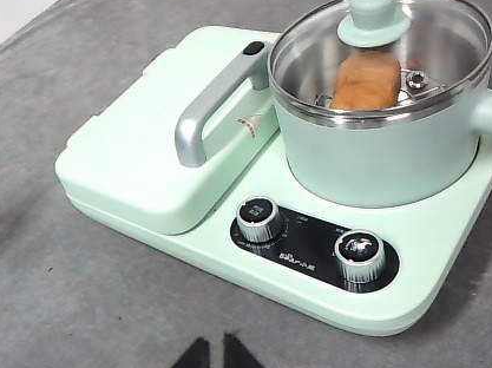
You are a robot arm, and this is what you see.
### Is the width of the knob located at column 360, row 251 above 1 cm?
Yes.

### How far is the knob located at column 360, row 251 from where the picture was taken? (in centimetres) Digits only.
36.3

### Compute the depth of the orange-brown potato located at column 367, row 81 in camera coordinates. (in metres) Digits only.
0.376

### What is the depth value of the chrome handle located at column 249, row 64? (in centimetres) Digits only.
45.3

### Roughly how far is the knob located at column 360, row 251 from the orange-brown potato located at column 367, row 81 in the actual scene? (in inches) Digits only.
4.7

